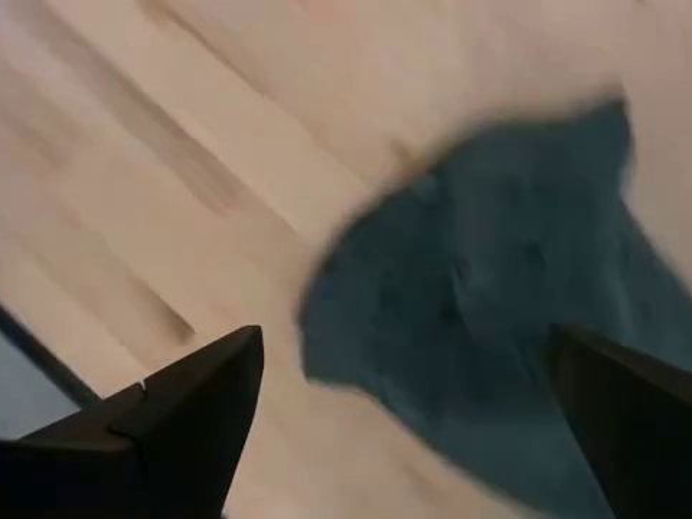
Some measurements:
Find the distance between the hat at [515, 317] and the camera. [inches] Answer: 9.0 in
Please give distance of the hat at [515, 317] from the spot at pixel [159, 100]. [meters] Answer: 0.236 m
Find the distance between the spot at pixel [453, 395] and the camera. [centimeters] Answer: 24.2 cm
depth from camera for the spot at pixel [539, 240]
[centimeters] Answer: 21.9 cm
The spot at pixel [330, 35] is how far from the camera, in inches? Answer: 10.0 in
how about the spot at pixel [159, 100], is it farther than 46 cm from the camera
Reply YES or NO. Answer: NO
